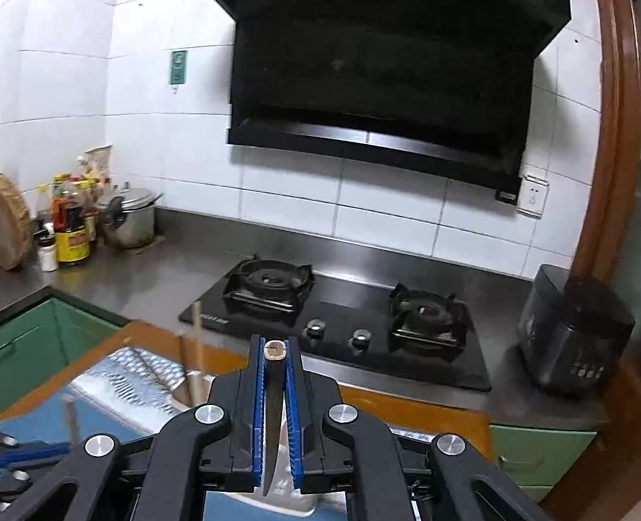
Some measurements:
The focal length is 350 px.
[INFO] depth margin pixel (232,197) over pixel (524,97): 37.7 cm
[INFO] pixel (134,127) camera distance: 114.7 cm
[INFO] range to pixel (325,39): 84.9 cm
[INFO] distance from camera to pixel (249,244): 118.7 cm
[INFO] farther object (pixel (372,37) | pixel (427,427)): Pixel (372,37)
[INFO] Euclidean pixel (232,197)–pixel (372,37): 69.9 cm
